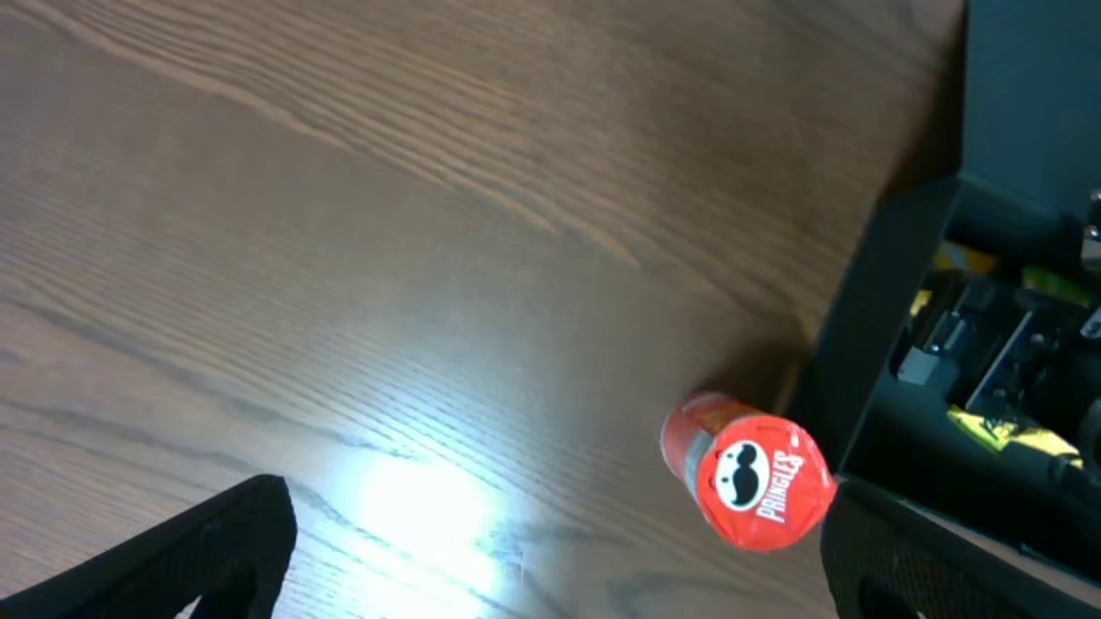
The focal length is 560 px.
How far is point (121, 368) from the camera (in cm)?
39.0
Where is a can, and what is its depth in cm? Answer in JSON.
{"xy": [744, 456], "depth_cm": 29.2}
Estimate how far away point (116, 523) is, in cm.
39.0
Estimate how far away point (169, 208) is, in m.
0.389
